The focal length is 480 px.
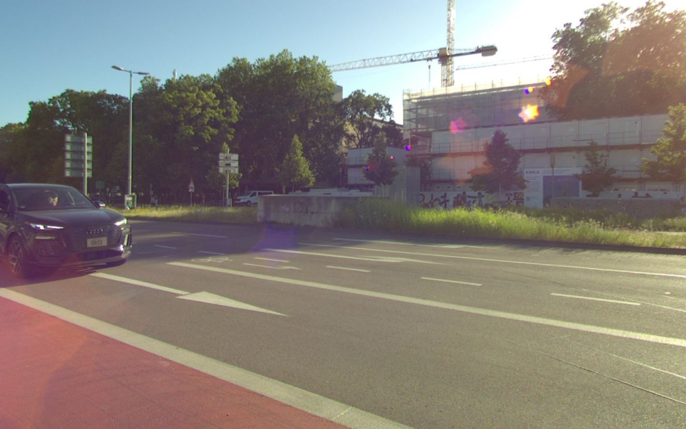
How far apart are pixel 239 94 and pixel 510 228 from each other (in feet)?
233

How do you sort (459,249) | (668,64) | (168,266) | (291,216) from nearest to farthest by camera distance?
(168,266), (459,249), (291,216), (668,64)

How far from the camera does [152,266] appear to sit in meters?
9.43

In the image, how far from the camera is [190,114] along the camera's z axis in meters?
60.8

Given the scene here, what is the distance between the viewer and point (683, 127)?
24.8m

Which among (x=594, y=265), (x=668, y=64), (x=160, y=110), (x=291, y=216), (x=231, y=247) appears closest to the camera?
(x=594, y=265)

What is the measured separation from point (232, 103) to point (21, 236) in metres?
62.1

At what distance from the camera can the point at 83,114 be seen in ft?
235

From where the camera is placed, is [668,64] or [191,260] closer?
[191,260]

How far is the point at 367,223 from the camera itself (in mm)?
15858

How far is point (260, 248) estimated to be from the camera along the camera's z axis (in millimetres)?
12239

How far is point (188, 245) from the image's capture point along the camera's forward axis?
518 inches

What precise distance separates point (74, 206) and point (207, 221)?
32.2ft

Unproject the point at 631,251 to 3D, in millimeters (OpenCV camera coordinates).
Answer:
(6158, 758, 10710)

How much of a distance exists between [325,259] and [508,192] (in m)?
41.6

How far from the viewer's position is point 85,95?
71571 millimetres

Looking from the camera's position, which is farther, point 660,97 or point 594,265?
point 660,97

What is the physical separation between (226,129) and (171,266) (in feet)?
191

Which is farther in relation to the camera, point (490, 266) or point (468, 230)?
point (468, 230)

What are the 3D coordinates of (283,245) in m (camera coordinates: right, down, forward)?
(-1.60, 0.81, 12.87)

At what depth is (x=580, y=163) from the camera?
45938 mm

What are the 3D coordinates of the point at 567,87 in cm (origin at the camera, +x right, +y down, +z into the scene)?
(2764, -1526, 6025)

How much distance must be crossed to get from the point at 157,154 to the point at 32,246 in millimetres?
53330
